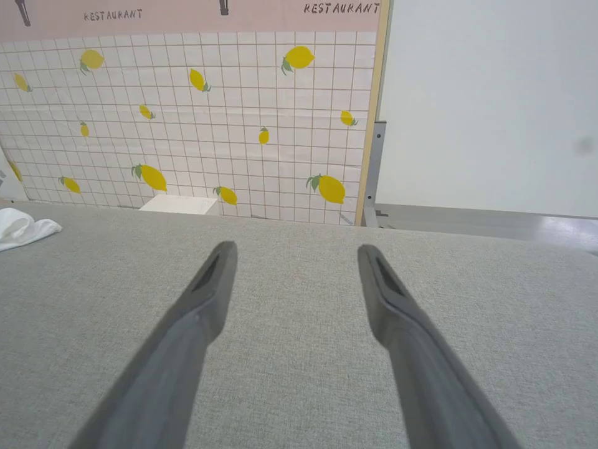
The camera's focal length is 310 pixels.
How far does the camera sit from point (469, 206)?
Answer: 109.6 cm
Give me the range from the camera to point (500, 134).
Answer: 96.2 cm
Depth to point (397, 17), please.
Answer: 83.8 cm
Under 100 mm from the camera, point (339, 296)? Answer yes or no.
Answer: no
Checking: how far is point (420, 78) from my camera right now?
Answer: 91.3 cm
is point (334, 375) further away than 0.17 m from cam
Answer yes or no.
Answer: yes
